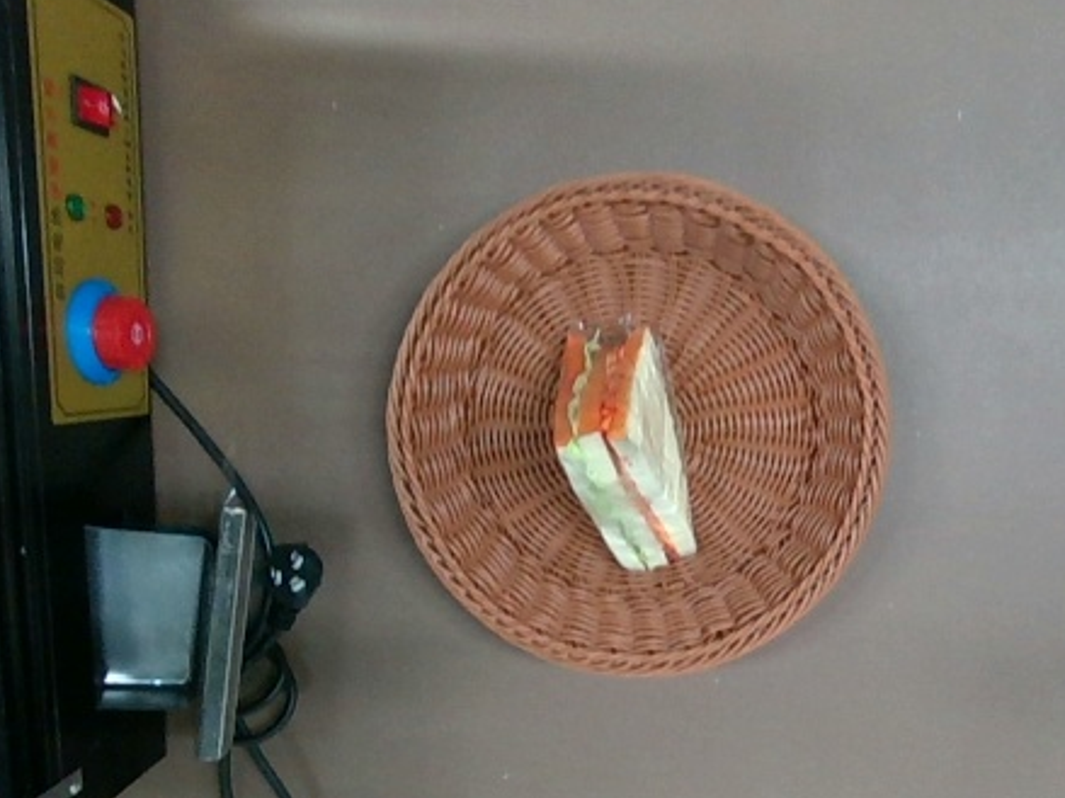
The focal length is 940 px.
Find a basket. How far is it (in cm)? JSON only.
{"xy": [471, 481], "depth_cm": 58.8}
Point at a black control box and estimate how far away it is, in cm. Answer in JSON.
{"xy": [35, 384], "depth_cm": 47.2}
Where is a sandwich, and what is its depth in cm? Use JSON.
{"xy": [624, 447], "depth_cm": 48.1}
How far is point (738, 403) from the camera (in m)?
0.59
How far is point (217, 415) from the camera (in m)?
0.59
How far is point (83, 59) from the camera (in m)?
0.49
